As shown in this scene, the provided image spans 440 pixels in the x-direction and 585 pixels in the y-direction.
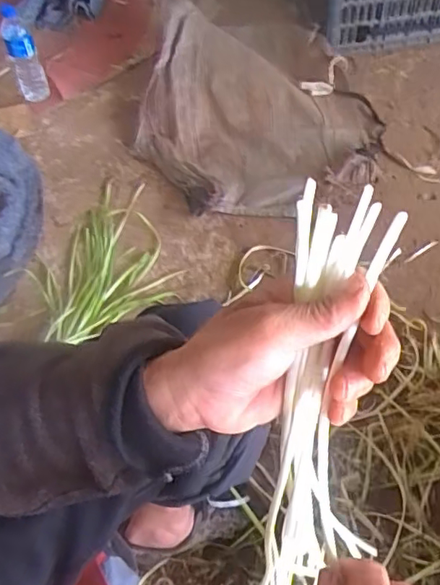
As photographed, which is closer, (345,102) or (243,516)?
(243,516)

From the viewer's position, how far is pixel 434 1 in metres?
1.307

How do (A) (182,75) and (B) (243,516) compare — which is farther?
(A) (182,75)

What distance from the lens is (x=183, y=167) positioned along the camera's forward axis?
1.128 m

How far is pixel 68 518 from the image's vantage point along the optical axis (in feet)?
1.342

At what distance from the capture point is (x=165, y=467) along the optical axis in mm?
318

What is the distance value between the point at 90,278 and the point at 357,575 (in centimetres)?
82.6

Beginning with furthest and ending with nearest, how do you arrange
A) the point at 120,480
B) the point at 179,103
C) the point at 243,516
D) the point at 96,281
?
the point at 179,103 → the point at 96,281 → the point at 243,516 → the point at 120,480

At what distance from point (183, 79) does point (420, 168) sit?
56.4 centimetres

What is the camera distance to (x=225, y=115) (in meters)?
1.237

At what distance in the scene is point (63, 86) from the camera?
1379 mm

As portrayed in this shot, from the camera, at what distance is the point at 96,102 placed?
4.472 feet

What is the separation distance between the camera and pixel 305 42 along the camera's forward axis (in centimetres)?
133.1

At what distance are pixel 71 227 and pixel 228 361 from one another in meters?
0.901

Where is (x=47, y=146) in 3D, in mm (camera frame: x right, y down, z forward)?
(-391, -332, 1260)

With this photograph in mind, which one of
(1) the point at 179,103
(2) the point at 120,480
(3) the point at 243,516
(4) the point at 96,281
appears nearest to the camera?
(2) the point at 120,480

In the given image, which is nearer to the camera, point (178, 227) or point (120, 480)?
point (120, 480)

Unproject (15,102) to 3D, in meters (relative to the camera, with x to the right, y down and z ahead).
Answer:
(-0.495, -0.460, 1.351)

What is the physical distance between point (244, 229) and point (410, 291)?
335 mm

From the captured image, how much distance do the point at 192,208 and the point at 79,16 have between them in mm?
816

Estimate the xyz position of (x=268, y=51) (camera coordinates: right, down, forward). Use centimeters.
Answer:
(11.8, -58.8, 135.1)

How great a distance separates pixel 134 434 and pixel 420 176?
3.287 feet

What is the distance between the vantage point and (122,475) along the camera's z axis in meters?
0.352
